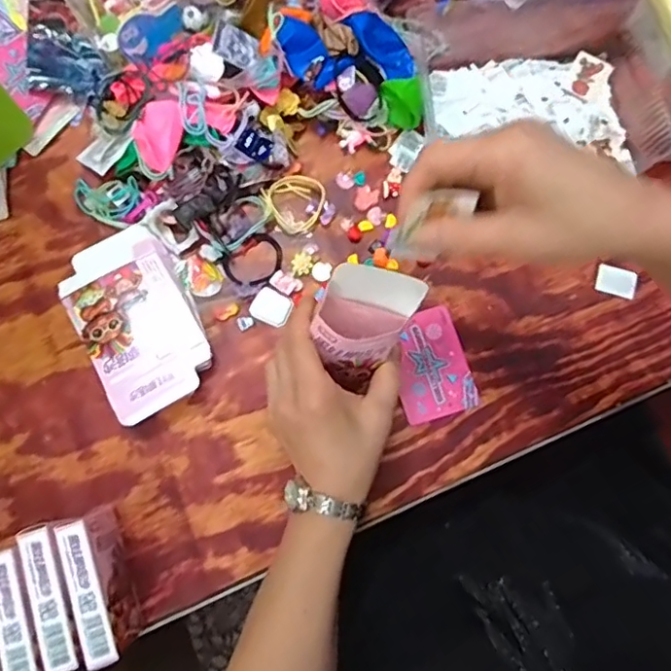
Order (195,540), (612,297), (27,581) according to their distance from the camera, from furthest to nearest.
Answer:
(612,297), (195,540), (27,581)

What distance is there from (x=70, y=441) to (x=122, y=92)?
28.9 centimetres

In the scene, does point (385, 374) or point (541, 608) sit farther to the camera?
point (541, 608)

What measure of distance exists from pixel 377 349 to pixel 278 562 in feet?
0.522

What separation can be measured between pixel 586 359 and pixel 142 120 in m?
0.411

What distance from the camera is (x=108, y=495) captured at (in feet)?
1.472

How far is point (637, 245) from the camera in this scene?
0.949 feet

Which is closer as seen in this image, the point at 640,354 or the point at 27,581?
the point at 27,581

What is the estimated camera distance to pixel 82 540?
0.384 m

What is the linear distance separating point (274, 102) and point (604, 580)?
1.565 feet

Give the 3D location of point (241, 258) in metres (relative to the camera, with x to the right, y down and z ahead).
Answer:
(-0.082, -0.067, 0.491)

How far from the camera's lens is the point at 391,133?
500 millimetres

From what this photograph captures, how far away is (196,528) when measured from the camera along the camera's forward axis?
17.75 inches

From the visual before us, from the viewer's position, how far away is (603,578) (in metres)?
0.481

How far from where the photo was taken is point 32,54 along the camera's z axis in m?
0.489

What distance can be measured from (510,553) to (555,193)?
0.331 meters

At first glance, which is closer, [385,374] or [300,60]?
[385,374]

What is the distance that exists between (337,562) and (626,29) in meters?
0.521

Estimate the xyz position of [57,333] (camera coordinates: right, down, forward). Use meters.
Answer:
(-0.233, -0.002, 0.470)

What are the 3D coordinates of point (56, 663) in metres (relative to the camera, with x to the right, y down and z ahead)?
(-0.182, 0.213, 0.373)

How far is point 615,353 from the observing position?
48.8 cm

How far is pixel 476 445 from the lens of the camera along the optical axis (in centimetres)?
47.2

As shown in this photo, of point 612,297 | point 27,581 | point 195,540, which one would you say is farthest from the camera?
point 612,297
